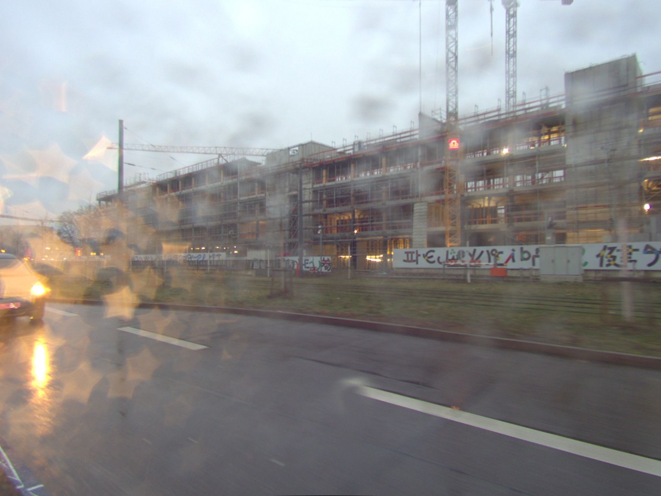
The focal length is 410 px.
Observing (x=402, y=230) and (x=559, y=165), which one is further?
(x=402, y=230)

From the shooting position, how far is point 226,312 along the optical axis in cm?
1038

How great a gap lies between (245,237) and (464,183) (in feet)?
143

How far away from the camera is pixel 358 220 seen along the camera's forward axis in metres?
63.6

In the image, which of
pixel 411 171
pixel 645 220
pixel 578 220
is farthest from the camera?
pixel 411 171

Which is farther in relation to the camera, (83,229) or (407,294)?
(83,229)

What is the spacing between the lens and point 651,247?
30.0m

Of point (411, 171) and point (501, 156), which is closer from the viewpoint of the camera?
point (501, 156)

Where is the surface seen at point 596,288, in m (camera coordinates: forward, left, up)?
(20.16, -12.98, -1.93)

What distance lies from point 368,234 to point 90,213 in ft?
117

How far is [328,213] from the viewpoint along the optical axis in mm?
58794

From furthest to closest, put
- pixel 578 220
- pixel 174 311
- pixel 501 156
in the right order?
1. pixel 501 156
2. pixel 578 220
3. pixel 174 311

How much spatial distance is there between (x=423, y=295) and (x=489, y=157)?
32946 millimetres

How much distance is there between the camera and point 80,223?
2791 centimetres

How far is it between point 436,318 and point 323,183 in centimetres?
5372

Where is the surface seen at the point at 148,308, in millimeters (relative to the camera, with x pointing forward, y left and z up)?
(11631, 5118, -1677)

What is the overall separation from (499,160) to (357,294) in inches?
1303

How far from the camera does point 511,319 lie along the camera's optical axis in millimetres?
9952

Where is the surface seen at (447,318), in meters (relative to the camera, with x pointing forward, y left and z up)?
(9.68, -2.75, -1.59)

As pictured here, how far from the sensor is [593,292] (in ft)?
59.5

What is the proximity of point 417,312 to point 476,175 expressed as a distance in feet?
148

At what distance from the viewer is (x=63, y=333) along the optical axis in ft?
26.6

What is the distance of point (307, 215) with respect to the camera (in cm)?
6158
